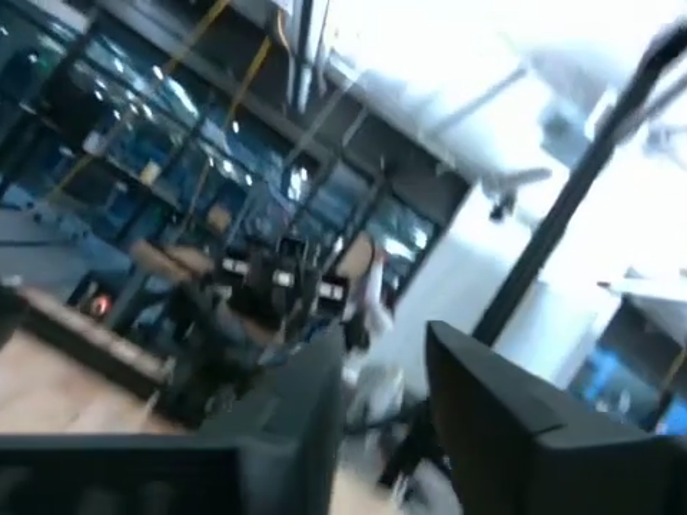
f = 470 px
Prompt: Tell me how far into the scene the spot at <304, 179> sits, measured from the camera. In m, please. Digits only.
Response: 4.433

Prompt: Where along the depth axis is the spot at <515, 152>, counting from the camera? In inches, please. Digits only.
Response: 154.8

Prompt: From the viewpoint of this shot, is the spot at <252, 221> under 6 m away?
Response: Yes.

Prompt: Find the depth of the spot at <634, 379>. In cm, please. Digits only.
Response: 433.1

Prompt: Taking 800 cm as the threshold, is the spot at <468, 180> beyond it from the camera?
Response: No.

